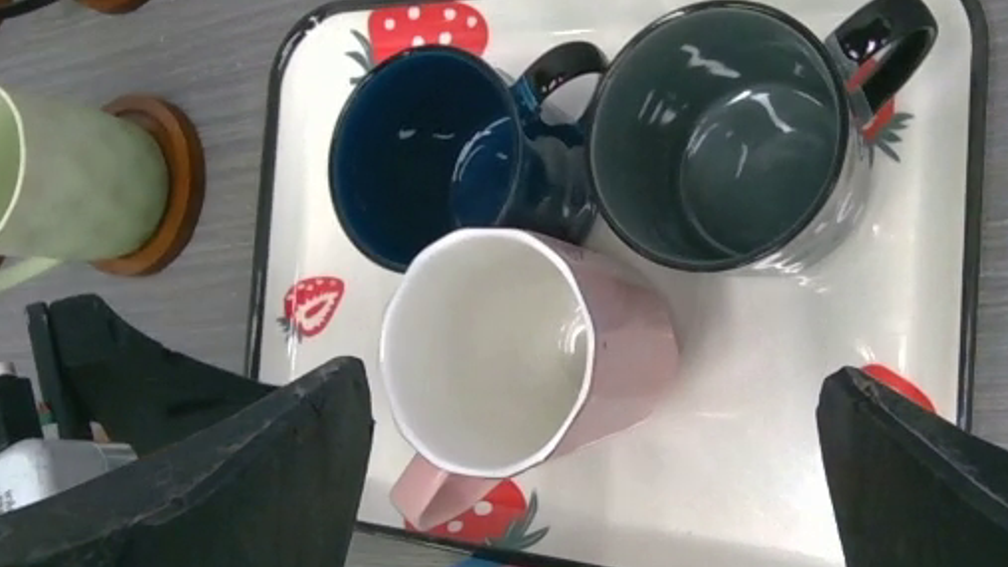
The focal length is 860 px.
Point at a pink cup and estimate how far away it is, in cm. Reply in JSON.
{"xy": [529, 347], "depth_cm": 34.9}
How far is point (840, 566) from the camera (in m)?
0.341
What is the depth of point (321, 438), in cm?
12.2
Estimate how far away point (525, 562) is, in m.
0.385
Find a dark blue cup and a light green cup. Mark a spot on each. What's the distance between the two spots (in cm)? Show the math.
Dark blue cup: at (454, 158), depth ≈ 40.3 cm
Light green cup: at (42, 176), depth ≈ 42.3 cm
Difference in the image plane ≈ 20.9 cm
Depth difference = 42.3 - 40.3 = 2.0 cm
Straight-line distance = √(difference in the image plane² + depth difference²) = √(20.9² + 2.0²) = 21.0 cm
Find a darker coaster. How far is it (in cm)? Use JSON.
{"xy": [148, 112], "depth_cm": 50.6}
